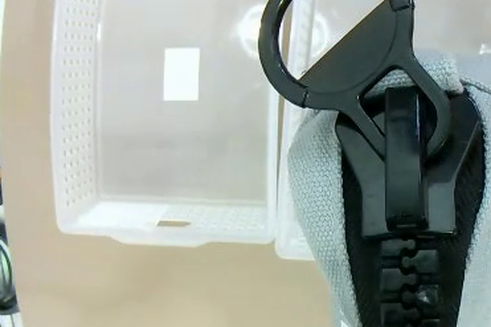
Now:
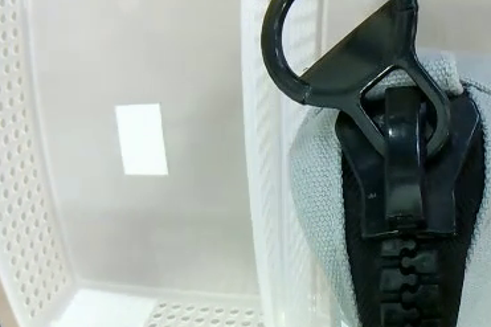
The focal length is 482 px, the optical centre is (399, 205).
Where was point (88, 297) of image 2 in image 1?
[108, 206]
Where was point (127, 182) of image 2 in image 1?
[164, 106]
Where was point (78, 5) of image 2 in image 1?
out of view
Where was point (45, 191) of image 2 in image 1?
[93, 114]
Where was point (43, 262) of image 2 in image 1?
[81, 167]
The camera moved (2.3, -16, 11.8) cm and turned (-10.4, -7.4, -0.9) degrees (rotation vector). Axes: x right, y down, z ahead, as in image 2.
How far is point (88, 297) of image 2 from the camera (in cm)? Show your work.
Same point in image 1: (108, 206)
Lens distortion: too large to triangulate
Depth by eye: about 33.7 cm
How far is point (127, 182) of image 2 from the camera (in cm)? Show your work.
Same point in image 1: (164, 106)
Lens distortion: too large to triangulate
Depth by eye: about 30.7 cm
